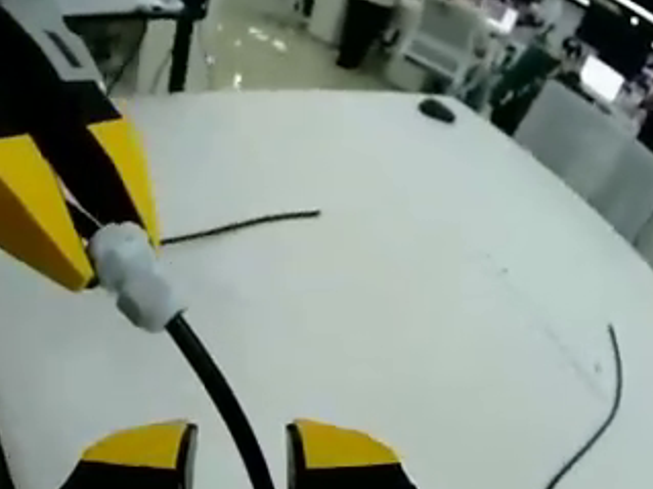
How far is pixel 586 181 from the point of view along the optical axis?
1.03m

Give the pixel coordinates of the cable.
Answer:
[260, 477]

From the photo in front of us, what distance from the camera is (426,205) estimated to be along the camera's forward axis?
64.0 cm

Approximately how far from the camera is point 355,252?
0.49m

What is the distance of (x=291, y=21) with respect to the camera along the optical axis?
4.30 metres

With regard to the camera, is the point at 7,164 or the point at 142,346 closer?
the point at 7,164

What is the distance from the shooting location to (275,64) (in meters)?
3.30

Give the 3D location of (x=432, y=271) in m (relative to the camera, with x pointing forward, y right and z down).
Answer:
(0.522, 0.132, 0.033)

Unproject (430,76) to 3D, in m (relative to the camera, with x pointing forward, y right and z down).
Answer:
(3.090, 0.847, -1.244)

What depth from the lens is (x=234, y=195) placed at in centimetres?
49.4

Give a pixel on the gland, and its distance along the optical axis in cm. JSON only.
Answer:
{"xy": [134, 277], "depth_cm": 11.0}

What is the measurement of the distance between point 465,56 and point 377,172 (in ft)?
8.50

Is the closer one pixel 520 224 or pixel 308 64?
pixel 520 224

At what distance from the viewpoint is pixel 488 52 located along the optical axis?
9.856 feet

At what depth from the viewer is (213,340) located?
1.117ft

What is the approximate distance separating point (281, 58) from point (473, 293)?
3425 millimetres

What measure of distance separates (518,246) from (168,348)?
0.56 metres

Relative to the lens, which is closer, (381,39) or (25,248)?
(25,248)

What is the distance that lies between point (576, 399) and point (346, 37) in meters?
3.72
